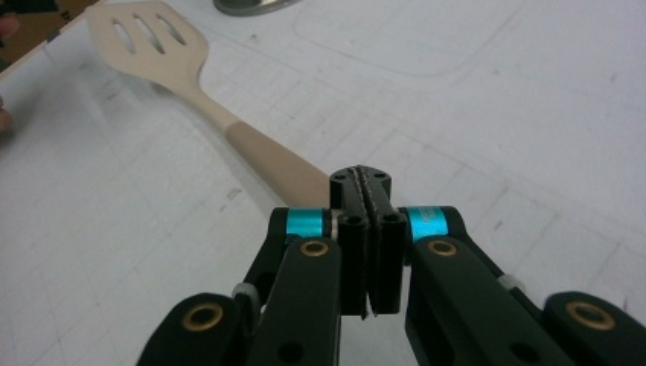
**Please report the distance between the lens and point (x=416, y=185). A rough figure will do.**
15 cm

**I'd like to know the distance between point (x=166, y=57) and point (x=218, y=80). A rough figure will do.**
6 cm

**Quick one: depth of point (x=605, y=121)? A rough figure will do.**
14 cm

